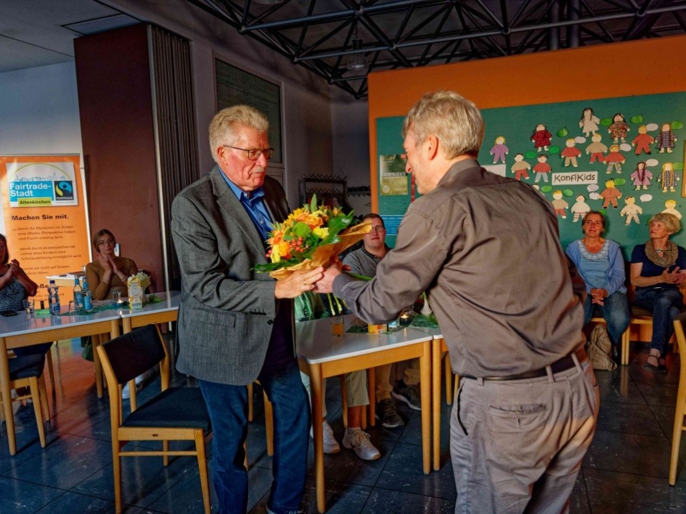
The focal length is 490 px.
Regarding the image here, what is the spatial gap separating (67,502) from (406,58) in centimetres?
806

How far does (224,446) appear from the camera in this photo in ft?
7.03

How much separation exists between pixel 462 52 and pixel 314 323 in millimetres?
7222

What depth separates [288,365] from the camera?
227 cm

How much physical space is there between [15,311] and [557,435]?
395 centimetres

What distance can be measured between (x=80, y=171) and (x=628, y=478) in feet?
22.2

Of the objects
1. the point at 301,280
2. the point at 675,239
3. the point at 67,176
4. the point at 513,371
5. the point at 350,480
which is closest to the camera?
the point at 513,371

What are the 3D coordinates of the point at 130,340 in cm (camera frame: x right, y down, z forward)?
(-114, 45, 263)

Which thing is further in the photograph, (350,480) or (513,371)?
(350,480)

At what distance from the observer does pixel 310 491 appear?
9.00 ft

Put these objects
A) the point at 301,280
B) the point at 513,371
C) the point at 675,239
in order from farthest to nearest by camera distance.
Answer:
the point at 675,239 > the point at 301,280 > the point at 513,371

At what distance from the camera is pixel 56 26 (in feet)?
18.4

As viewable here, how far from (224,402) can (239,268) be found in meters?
0.59

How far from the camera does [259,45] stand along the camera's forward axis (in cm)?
770

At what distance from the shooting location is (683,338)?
2.62 metres

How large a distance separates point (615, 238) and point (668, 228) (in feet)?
1.79

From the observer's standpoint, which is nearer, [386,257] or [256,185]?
[386,257]

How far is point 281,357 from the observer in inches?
88.4

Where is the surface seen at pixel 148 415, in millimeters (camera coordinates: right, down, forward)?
(-989, 807, 2503)

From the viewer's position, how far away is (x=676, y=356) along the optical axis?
5.01 meters

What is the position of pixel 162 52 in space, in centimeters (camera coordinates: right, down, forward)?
(-210, -238, 572)

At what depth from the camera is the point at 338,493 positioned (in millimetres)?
2697

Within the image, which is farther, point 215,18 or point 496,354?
point 215,18
